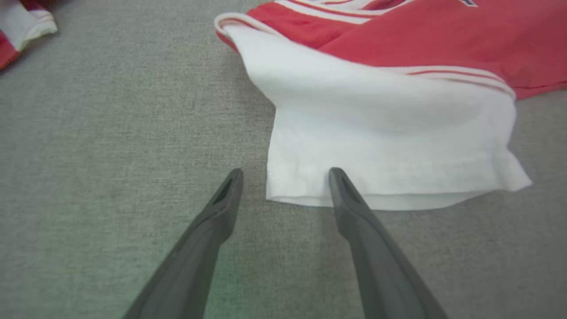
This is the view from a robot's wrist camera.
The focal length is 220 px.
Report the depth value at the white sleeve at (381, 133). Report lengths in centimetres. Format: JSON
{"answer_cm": 11.5}

